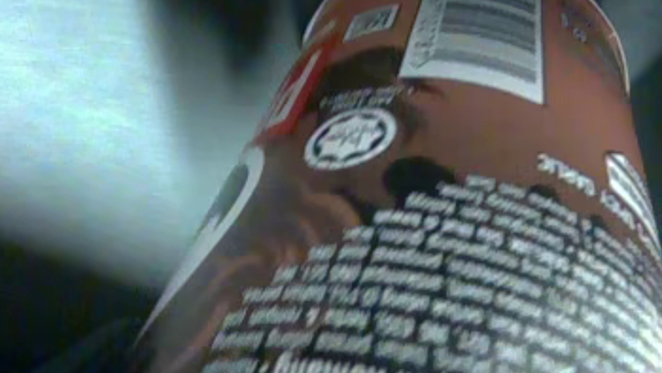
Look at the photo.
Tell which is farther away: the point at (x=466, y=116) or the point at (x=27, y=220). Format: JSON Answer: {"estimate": "point at (x=27, y=220)"}
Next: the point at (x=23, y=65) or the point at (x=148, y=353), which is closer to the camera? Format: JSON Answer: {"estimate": "point at (x=148, y=353)"}
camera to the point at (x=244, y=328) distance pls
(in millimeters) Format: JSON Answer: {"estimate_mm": 64}
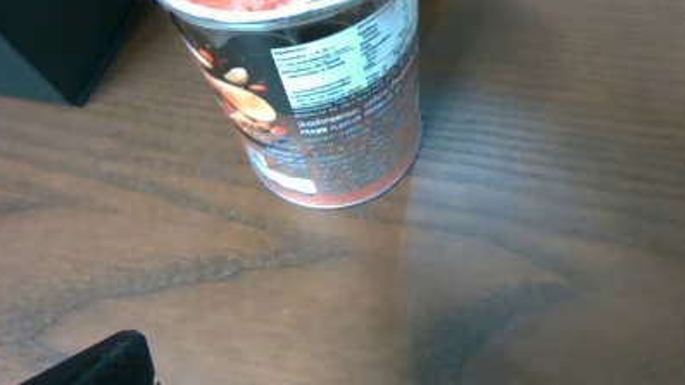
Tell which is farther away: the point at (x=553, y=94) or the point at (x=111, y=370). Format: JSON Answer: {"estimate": "point at (x=553, y=94)"}
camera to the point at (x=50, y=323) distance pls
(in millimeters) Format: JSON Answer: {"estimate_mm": 205}
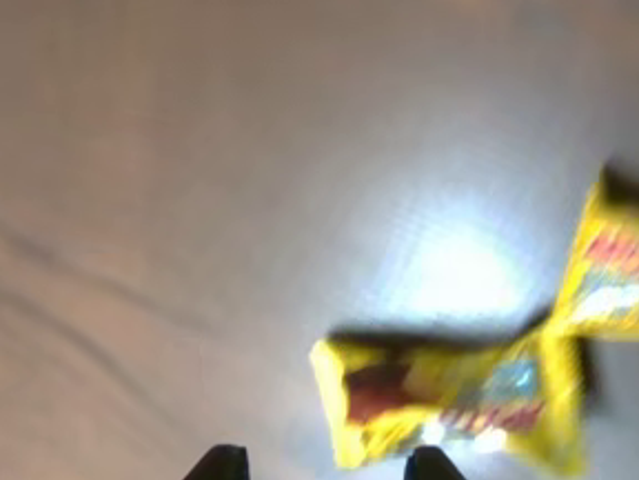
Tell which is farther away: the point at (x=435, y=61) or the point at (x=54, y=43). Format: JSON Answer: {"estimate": "point at (x=54, y=43)"}
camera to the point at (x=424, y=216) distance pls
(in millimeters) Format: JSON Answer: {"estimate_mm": 290}
